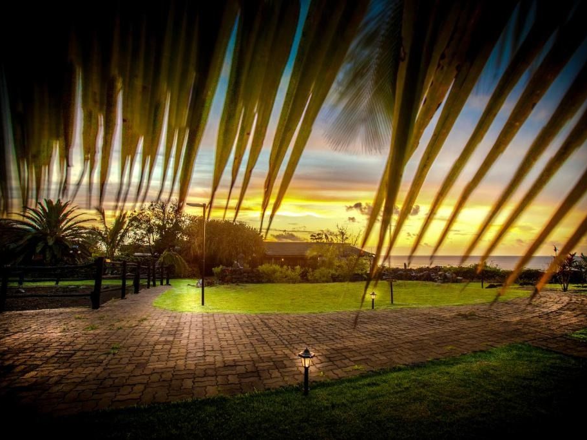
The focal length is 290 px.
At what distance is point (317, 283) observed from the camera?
21176mm

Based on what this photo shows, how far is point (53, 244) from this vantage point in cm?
1992

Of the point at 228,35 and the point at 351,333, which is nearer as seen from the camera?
the point at 228,35

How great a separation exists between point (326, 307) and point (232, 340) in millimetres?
5299

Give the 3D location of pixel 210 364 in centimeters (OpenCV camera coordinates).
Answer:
(-141, 246, 487)

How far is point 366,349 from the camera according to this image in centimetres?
569

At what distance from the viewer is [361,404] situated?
361 cm

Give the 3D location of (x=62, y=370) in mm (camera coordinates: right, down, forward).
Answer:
(-3671, 2392, 4587)

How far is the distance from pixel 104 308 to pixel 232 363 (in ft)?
22.5

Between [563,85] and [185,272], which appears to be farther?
[185,272]

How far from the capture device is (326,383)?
13.7 ft

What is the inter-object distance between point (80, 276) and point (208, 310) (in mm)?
17133

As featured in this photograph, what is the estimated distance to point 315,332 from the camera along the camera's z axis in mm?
6953

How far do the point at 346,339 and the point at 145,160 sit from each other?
6.50 meters

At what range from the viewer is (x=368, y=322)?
7.91m

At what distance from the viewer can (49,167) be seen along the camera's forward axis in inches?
32.7

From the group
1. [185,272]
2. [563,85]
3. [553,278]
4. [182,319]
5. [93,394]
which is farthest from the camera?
[185,272]

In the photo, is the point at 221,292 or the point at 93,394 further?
the point at 221,292

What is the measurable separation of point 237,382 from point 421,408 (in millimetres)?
2500

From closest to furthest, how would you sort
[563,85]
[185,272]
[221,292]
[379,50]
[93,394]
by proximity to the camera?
[563,85], [379,50], [93,394], [221,292], [185,272]

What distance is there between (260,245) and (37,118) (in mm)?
32775

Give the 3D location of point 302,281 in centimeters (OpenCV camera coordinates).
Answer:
(68, 466, 2157)

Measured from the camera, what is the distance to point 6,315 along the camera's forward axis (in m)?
8.38
